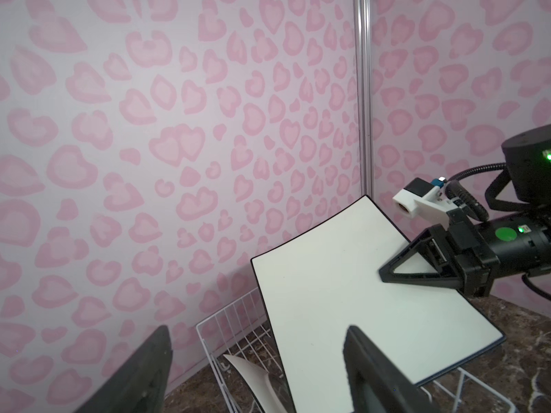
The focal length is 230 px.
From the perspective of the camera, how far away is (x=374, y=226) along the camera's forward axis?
35.0cm

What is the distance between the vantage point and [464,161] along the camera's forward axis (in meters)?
0.659

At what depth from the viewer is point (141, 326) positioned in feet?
1.631

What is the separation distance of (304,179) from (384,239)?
0.404 m

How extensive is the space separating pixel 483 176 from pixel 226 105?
66.9cm

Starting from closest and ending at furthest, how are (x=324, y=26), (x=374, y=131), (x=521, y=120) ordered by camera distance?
(x=521, y=120)
(x=324, y=26)
(x=374, y=131)

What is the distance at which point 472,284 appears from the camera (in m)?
0.257

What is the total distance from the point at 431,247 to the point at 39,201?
1.946ft

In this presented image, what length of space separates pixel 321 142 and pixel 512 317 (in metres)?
0.601

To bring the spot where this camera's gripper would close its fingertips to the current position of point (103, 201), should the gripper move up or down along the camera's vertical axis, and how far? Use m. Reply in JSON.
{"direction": "up", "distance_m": 0.059}

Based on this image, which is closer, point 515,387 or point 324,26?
point 515,387

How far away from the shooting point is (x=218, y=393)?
0.512 m

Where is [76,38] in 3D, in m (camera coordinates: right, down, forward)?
(-0.336, -0.266, 0.361)

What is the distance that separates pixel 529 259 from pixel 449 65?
550mm

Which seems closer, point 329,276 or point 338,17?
point 329,276

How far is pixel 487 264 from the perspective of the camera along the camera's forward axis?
0.791 feet

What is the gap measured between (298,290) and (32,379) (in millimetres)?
522

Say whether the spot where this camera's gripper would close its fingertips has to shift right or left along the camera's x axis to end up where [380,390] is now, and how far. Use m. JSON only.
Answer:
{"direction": "right", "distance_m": 0.040}

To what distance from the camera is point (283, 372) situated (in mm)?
284

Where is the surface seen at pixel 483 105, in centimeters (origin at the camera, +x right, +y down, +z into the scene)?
(48.8, -22.3, 59.4)

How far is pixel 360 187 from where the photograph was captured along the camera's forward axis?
2.903 feet

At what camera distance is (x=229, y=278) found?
2.019 feet

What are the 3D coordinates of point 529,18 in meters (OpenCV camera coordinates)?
(0.495, -0.345, 0.502)

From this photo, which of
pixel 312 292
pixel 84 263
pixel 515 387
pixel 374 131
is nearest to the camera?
pixel 312 292

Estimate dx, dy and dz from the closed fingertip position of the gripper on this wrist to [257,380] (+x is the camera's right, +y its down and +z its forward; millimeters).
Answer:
(-17, 177, 230)

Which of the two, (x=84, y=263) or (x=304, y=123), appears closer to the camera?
(x=84, y=263)

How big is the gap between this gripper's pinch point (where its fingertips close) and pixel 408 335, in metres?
0.242
